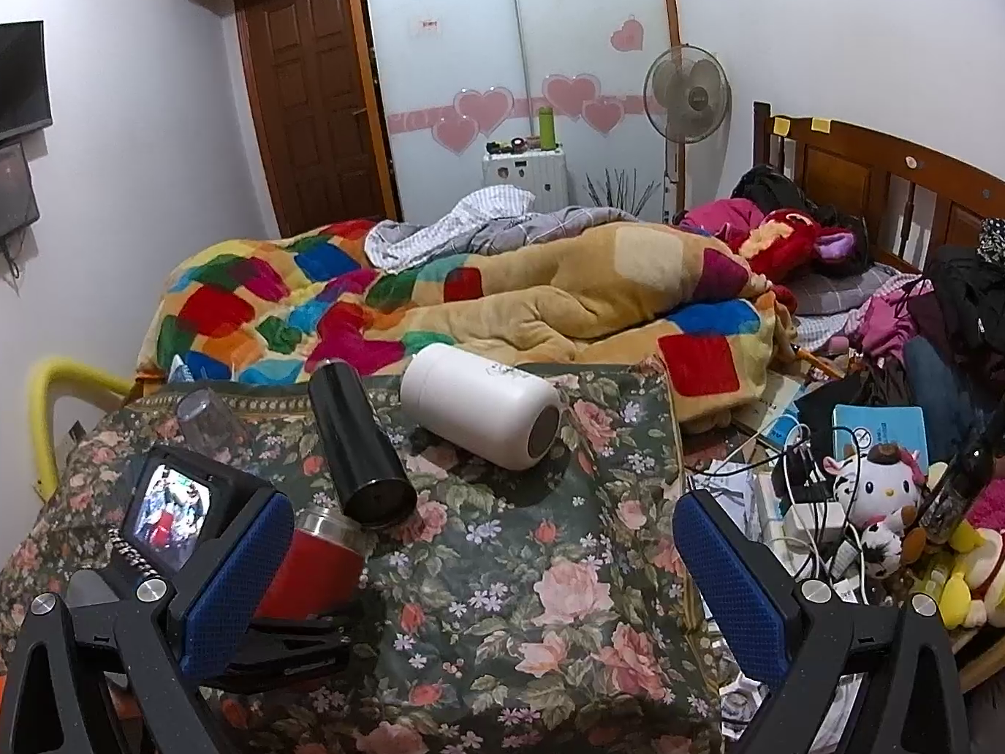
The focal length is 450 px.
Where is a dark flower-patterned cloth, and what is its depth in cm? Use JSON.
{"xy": [531, 645], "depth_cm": 26.2}
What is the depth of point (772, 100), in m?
1.12
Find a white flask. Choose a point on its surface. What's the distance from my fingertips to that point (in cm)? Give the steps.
Where the fingertips would meet: at (482, 493), depth ~ 12.9 cm
White flask: at (495, 410), depth ~ 35.2 cm
Forward = object depth - fingertip depth = 35.2 - 12.9 = 22.3 cm
Right of the fingertips ~ 1.1 cm
Down from the fingertips ~ -0.3 cm
Total distance = sqrt(forward**2 + right**2 + down**2) = sqrt(22.3**2 + 1.1**2 + (-0.3)**2) = 22.3 cm
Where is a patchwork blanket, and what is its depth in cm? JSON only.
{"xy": [247, 311], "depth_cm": 84.5}
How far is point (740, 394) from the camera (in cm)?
59.2
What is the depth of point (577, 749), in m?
0.21
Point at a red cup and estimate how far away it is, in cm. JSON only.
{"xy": [316, 579], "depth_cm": 24.9}
